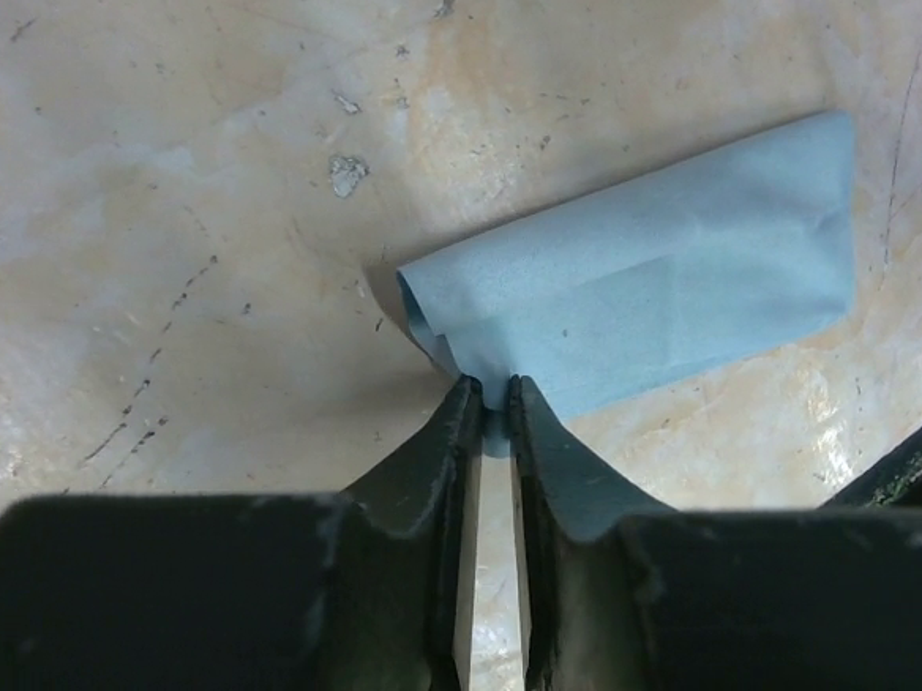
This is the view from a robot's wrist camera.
Question: The gripper tips — how far from the light blue cloth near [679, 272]?
Answer: I estimate 2.3 inches.

